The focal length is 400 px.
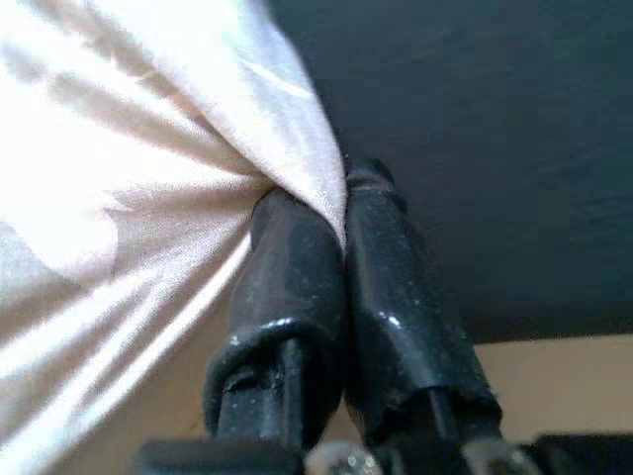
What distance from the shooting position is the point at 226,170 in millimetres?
78

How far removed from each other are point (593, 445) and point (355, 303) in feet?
0.121

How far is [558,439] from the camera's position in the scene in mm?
53

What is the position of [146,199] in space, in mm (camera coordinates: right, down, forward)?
(-34, -7, 79)

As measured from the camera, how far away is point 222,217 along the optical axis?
0.273 feet

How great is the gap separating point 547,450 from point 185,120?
0.081m

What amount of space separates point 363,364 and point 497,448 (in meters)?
0.021

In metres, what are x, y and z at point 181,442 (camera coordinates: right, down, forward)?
(-0.016, 0.026, 0.048)

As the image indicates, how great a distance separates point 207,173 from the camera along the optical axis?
78 mm

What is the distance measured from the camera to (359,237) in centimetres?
6.1

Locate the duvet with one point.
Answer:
[120, 187]

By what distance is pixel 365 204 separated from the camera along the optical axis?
6.5 cm

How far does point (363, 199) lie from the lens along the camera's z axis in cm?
6.6

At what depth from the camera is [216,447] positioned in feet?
0.154
